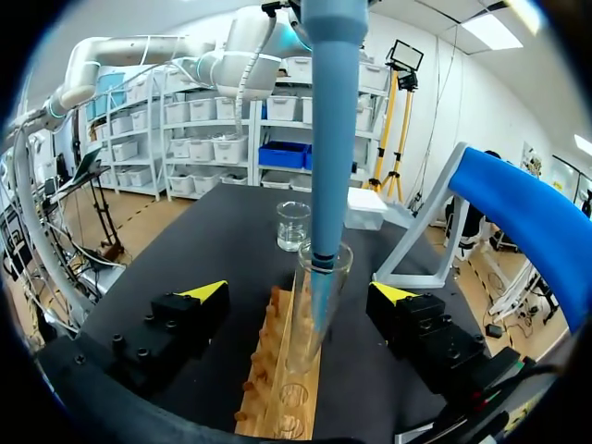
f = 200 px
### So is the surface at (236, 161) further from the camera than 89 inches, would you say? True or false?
False

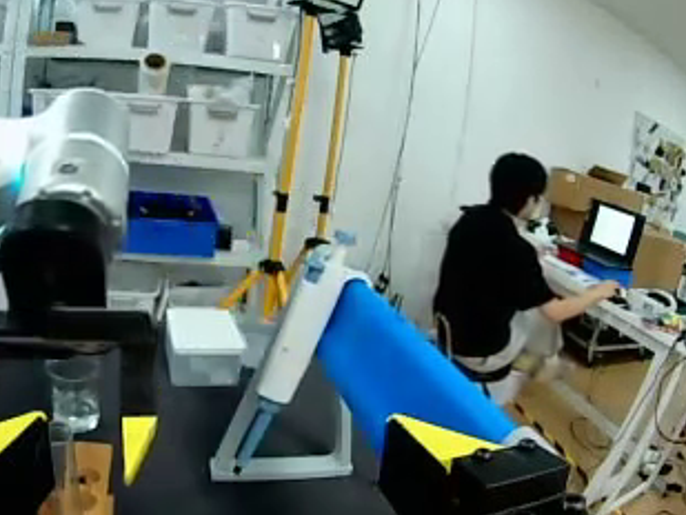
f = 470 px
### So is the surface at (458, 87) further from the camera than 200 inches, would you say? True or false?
False

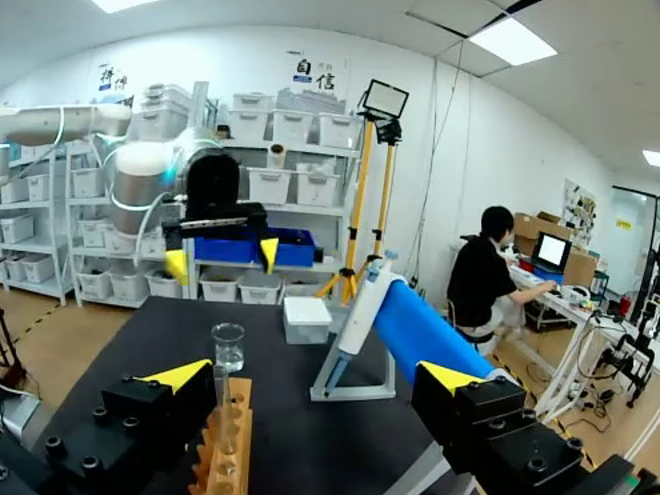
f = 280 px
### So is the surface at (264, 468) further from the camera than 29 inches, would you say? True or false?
False

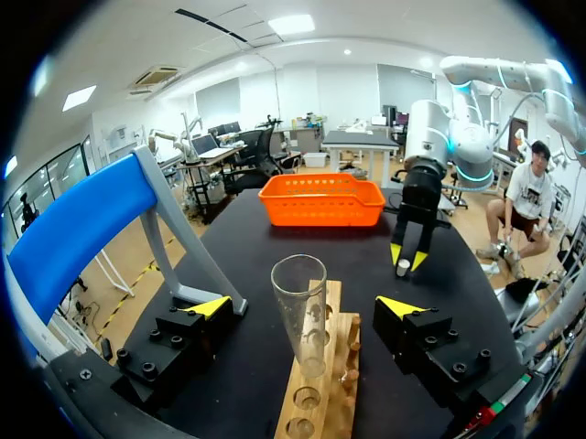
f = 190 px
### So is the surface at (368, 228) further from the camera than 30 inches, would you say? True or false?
False

